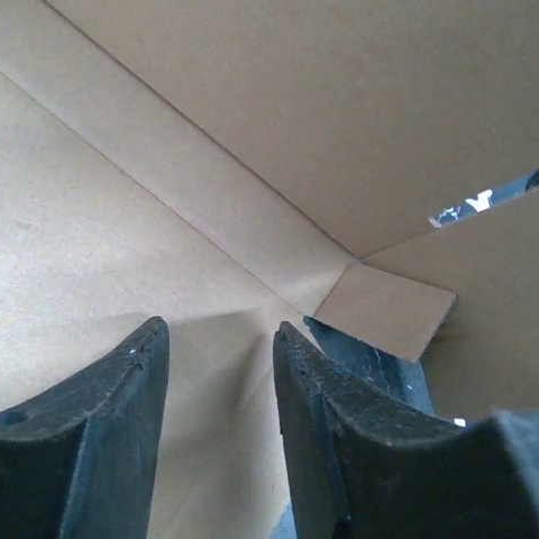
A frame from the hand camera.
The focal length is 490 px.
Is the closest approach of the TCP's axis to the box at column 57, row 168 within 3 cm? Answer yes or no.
no
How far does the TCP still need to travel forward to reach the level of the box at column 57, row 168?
0.041 m
